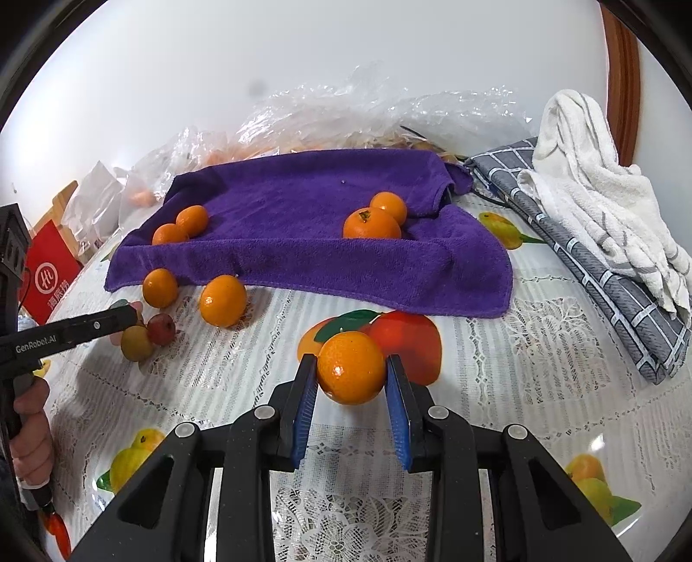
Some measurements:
Depth check: is the spot at pixel (257, 391) in front of the spot at pixel (173, 216) from the camera's point of view? Answer: yes
Straight-line distance, the spot at pixel (257, 391) to the spot at pixel (389, 439)? A rough figure will do. Answer: I'd say 3 inches.
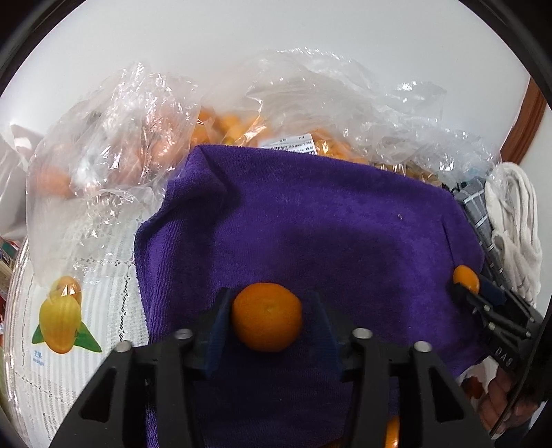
Depth check: is the spot at pixel (440, 199) in front of the spot at pixel (298, 226) from the camera's point of view? Answer: no
Straight-line distance, the spot at pixel (348, 128) to the spot at pixel (440, 199)? A rough figure will do. Answer: I'd say 6 inches.
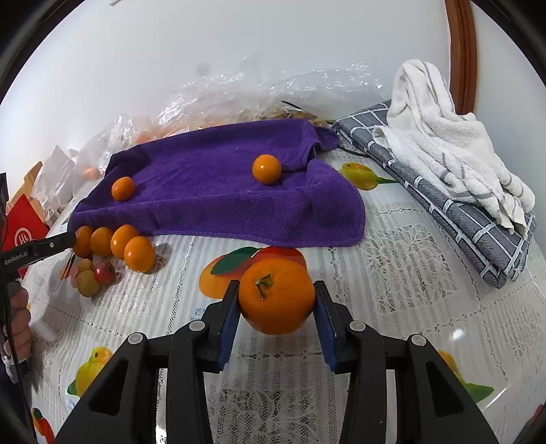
Depth check: is the spot at pixel (349, 332) in front of the spot at pixel (169, 143) from the camera's point of view? Answer: yes
Straight-line distance, the spot at pixel (202, 172) to the spot at pixel (169, 143)? A rough figure will do. Answer: I'd say 5 inches.
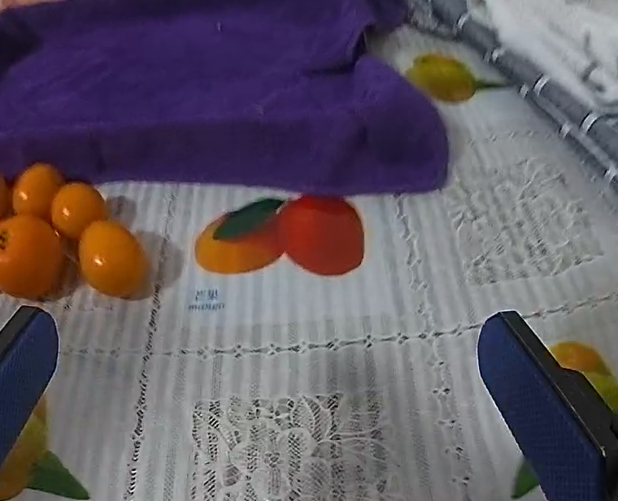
Depth check: is the spot at pixel (177, 37) in front of the spot at pixel (398, 205) from the camera's point of view? Answer: no
Straight-line distance, the spot at pixel (462, 342) to the spot at pixel (398, 205)? A rough figure will do. Answer: I'd say 3 inches.
